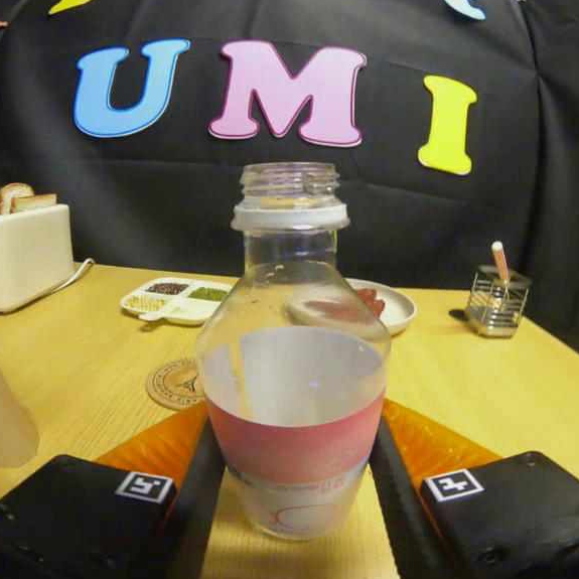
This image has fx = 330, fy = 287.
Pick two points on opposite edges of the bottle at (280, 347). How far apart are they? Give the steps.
Actual span ≈ 5.6 cm
Edge pixels: (198, 337), (386, 361)
Apparent span = √((386 − 198)² + (361 − 337)²) = 190 px
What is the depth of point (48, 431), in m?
0.174
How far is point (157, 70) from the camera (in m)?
0.622
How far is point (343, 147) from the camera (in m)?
0.714
